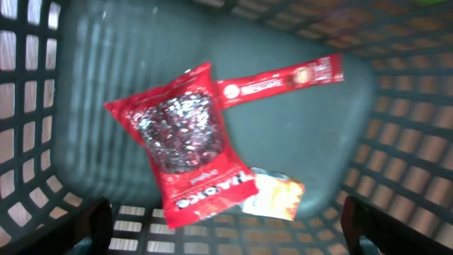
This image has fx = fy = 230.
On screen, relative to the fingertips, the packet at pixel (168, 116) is higher.
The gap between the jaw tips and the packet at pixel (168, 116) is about 14.9 cm.
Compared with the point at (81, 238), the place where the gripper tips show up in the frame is higher.
